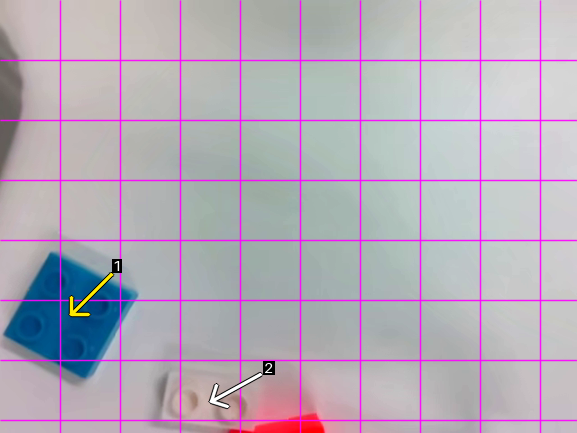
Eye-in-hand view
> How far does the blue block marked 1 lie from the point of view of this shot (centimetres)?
18.2 centimetres.
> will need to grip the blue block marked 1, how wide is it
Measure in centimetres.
3.1 centimetres.
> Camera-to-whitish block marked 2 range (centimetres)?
18.2 centimetres.
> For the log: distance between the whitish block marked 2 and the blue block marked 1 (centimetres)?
5.4 centimetres.
